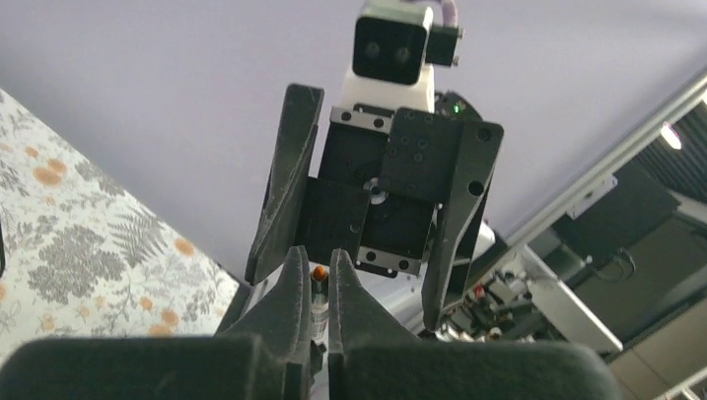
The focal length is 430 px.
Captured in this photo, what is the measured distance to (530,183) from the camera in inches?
32.35

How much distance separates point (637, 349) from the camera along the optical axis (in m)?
4.224

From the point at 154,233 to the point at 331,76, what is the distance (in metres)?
0.413

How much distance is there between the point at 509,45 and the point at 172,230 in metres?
0.679

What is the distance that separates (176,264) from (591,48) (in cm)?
79.7

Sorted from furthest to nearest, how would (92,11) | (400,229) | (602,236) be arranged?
(602,236) > (92,11) > (400,229)

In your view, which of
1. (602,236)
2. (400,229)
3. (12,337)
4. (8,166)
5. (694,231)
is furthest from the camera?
(694,231)

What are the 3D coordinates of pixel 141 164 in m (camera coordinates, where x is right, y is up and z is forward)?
(-0.407, 0.069, 0.789)

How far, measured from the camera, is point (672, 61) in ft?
2.494

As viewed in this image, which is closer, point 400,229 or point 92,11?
point 400,229

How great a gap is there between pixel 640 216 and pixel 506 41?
18.60 inches

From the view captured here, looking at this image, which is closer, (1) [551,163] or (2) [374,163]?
(2) [374,163]

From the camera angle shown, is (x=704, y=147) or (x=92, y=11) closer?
(x=92, y=11)

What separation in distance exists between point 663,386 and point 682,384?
604 millimetres

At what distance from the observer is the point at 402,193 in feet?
0.816

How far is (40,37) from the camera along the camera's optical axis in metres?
0.718

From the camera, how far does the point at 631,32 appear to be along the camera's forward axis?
74.3cm

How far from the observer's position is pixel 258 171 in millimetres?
803

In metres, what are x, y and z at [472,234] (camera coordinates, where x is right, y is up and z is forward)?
(0.066, -0.020, 0.242)

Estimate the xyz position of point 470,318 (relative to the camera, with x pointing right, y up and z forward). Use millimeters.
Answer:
(388, -396, 1427)

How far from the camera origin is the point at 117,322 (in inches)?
20.38

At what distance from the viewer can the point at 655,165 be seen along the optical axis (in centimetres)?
432.1

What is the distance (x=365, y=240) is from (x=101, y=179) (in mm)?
624
